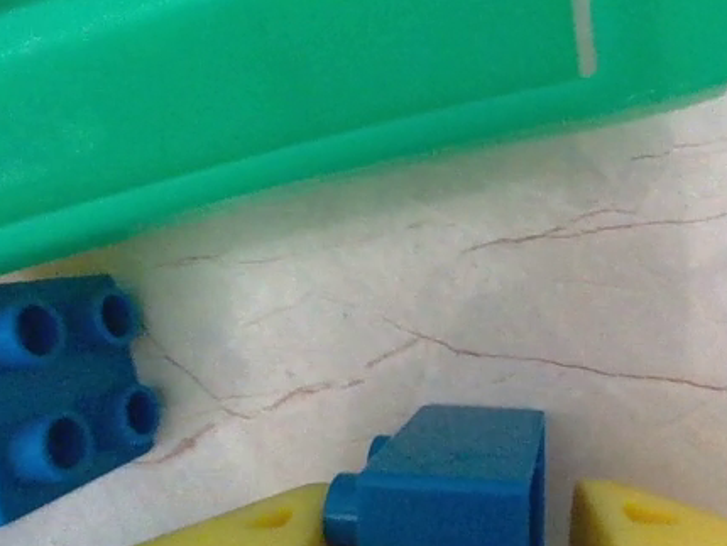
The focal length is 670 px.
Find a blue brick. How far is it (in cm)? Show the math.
Position in the image: (32, 403)
Opposite edges: (18, 284), (39, 506)
Apparent size = √((39 − 18)² + (506 − 284)²) = 223 px
True size ≈ 3.1 cm
Distance from the camera = focal length × true size ÷ apparent size = 670 × 3.1 ÷ 223 = 9.3 cm
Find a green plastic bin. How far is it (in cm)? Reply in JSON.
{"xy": [156, 36], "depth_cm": 6.2}
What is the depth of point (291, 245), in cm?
10.7
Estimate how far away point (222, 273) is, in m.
0.11
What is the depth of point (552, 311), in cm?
9.9
